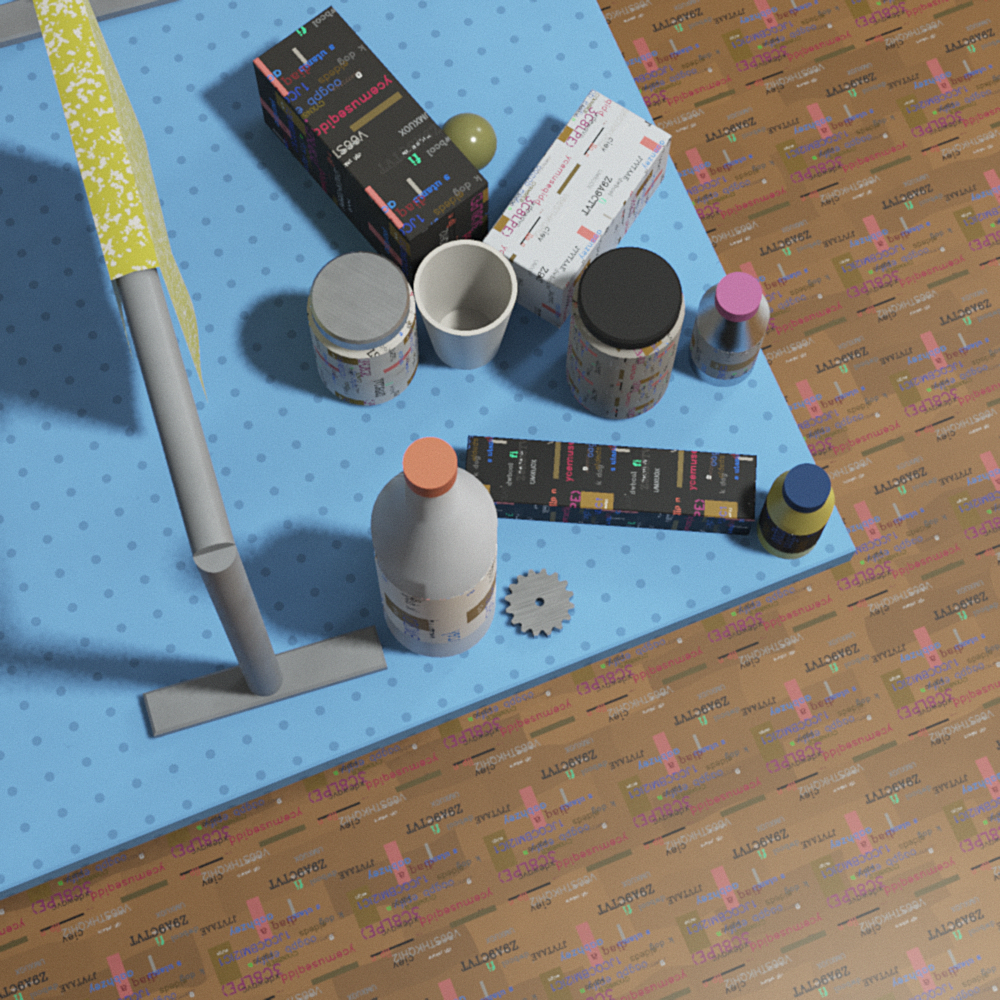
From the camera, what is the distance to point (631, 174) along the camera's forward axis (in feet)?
5.183

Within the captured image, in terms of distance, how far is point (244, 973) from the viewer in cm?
240.0

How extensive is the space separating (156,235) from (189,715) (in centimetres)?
34.6

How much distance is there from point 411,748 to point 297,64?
1058 millimetres

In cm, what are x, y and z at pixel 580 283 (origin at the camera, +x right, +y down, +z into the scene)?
(5.1, -13.8, 147.7)

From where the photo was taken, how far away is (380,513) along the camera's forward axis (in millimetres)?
1368

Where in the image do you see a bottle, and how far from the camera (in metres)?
[796,511], 1.494 metres

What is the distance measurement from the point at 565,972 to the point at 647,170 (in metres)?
1.090

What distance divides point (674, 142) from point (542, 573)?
123.5 centimetres

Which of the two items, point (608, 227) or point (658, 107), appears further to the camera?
point (658, 107)

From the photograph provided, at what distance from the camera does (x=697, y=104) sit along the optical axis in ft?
8.867

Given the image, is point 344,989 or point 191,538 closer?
point 191,538

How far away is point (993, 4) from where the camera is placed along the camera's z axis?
274.5 centimetres

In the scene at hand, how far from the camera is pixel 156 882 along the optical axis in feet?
7.963

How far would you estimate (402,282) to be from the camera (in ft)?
4.933

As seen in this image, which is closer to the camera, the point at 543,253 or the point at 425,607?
the point at 425,607

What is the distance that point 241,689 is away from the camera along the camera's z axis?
1.529 meters

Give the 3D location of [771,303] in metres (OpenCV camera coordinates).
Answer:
(0.309, -0.223, 2.629)
